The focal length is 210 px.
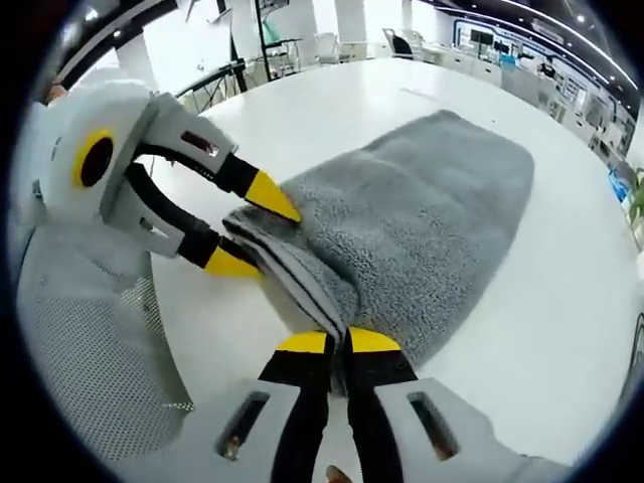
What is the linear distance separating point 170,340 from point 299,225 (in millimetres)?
156

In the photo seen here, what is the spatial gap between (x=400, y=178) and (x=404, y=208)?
0.034 m

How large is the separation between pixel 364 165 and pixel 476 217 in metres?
0.114

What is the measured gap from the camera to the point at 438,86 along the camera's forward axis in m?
0.436

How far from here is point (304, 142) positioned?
0.886ft

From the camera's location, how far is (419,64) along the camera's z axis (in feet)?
2.237

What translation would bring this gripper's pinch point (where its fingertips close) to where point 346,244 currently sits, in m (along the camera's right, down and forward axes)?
(-0.002, -0.050, 0.020)

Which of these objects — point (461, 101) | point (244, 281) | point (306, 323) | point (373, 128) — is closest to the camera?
point (306, 323)

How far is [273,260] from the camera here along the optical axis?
0.472 ft

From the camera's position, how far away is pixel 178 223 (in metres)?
0.113

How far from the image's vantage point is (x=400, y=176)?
0.183 meters

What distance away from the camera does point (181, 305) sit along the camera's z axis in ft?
0.485

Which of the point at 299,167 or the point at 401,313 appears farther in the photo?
the point at 299,167

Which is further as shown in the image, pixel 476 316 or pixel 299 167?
pixel 299 167

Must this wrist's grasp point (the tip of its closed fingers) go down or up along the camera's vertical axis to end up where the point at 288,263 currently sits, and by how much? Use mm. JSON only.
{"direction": "up", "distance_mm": 37}

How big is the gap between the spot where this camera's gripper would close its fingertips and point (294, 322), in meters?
0.038

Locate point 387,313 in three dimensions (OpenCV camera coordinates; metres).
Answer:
(0.033, 0.047, 0.120)

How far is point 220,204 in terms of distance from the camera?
21.6cm

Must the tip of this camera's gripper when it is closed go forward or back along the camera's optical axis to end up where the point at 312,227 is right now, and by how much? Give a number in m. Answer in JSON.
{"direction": "forward", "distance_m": 0.034}

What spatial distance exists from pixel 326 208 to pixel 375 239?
0.048 metres

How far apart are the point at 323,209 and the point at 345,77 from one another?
551 millimetres

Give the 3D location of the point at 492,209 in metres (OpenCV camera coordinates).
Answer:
(0.146, -0.024, 0.154)

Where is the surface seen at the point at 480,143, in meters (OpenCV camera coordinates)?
(0.196, -0.123, 0.215)

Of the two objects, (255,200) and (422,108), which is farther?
(422,108)

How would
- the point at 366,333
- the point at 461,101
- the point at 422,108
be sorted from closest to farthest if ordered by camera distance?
the point at 366,333 → the point at 422,108 → the point at 461,101

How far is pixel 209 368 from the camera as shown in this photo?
0.381ft

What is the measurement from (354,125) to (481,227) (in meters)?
0.230
